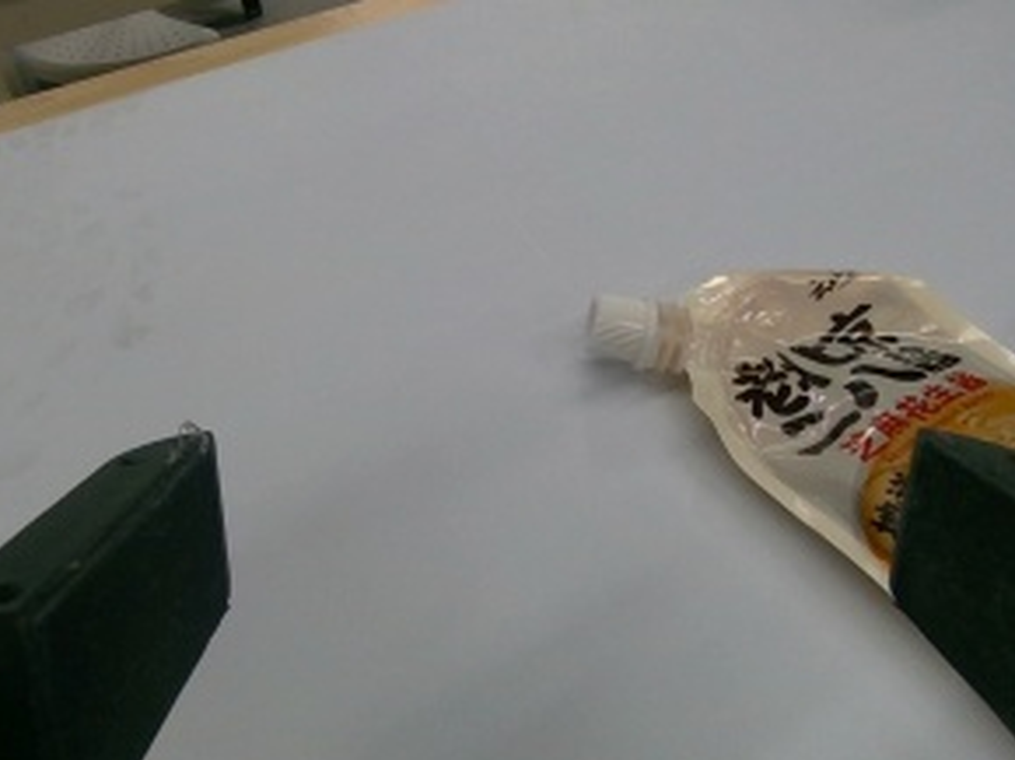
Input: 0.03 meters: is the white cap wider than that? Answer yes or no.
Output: No
